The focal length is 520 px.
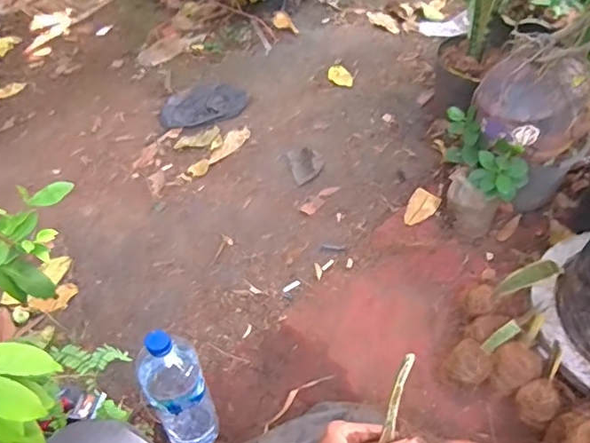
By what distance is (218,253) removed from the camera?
1101 mm

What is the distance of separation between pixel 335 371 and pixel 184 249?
420 millimetres

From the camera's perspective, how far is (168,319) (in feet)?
3.314

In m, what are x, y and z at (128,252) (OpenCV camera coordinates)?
(-0.356, 0.067, 1.118)

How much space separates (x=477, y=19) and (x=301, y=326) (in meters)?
0.801

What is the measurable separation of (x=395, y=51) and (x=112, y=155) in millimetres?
866

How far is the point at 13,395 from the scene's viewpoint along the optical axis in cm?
35.4

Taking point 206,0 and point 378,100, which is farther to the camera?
point 206,0

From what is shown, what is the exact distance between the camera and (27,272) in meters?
0.495

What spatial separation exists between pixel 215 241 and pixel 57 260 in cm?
33.7

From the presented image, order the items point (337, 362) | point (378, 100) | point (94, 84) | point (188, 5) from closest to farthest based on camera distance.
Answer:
1. point (337, 362)
2. point (378, 100)
3. point (94, 84)
4. point (188, 5)

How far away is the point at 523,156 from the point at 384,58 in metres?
0.703

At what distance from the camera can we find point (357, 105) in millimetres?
1399

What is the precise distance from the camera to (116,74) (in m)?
1.591

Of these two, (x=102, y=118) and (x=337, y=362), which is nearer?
(x=337, y=362)

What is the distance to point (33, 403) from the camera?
0.360 meters

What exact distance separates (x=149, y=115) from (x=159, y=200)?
30.3cm

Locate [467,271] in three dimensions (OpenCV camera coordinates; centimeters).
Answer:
(33.1, 9.6, 99.7)

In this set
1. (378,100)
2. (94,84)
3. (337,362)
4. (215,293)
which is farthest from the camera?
(94,84)

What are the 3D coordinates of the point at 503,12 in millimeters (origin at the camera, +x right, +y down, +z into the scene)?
(533, -531, 1358)

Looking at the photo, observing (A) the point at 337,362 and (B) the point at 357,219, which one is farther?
(B) the point at 357,219

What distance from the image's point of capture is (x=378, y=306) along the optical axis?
3.296 feet

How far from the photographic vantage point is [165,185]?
1270mm
